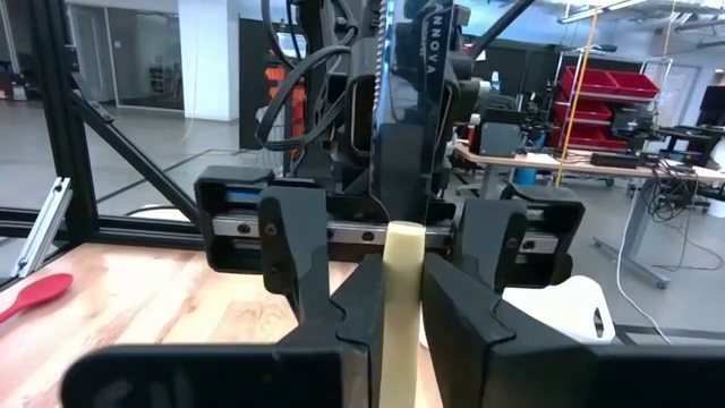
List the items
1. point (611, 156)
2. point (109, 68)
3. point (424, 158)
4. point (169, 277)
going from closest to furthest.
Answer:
point (424, 158), point (169, 277), point (611, 156), point (109, 68)

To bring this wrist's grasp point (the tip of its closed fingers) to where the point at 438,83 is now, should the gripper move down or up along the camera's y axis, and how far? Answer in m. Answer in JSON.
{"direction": "up", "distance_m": 0.068}

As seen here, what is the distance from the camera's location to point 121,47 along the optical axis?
15.125 ft

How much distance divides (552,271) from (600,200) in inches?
174.18

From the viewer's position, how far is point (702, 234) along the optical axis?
3295 millimetres

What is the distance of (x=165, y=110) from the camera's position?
16.501ft

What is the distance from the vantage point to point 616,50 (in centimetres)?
414.2

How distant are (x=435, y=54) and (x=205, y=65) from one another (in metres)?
5.29

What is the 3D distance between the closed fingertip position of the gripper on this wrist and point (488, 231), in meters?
0.06

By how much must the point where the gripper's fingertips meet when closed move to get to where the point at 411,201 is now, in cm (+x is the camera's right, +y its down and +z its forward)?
(1.1, -2.1, 5.4)

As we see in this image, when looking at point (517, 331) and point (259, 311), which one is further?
point (259, 311)

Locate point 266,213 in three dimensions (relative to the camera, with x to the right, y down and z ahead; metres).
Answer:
(-0.041, 0.003, 0.154)

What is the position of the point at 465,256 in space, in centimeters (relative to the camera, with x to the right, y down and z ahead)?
(4.0, 2.0, 14.5)

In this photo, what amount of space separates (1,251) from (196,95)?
4.86 m

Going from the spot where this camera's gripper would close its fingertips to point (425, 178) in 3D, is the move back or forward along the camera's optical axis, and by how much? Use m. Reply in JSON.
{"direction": "forward", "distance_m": 0.053}

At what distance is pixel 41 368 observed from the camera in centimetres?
34.0

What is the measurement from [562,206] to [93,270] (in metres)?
0.58

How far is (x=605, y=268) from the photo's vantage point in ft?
8.33

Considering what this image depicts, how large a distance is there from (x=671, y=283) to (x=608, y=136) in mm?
1361

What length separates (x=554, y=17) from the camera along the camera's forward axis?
4071mm

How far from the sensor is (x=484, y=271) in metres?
0.14

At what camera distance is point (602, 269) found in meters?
2.52

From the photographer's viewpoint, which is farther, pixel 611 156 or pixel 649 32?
pixel 649 32

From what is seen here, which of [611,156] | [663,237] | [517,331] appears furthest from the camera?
[663,237]

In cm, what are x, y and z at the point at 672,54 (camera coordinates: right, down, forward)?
(352.4, -173.0, 416.4)

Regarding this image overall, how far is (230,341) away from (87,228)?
350 millimetres

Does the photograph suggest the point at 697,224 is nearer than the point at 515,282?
No
